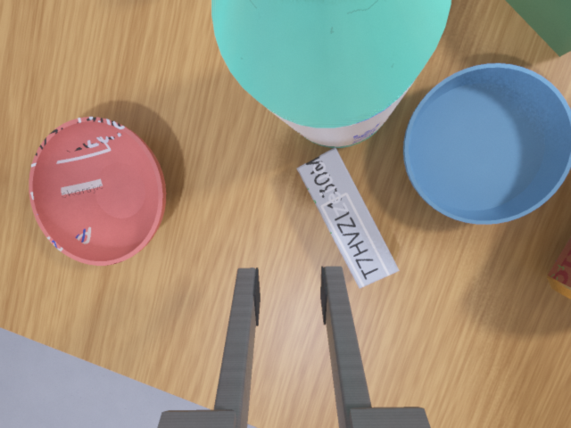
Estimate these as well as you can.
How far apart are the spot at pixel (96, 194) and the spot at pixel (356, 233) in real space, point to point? 171 millimetres.
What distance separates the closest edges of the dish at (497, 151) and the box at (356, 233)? 27 millimetres.
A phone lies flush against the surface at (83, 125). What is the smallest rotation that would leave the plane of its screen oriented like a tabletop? 70 deg.
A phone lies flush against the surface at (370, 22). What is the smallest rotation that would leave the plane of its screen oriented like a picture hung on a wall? 29 deg.
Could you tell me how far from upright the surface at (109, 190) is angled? 90 deg.
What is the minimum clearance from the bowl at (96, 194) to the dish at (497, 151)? 134 millimetres.
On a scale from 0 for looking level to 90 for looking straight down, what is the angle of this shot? 78 deg.
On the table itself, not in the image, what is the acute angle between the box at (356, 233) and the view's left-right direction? 62 deg.
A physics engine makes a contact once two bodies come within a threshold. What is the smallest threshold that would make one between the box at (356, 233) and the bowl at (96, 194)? 77 millimetres.
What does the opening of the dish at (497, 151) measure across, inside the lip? 76 millimetres.
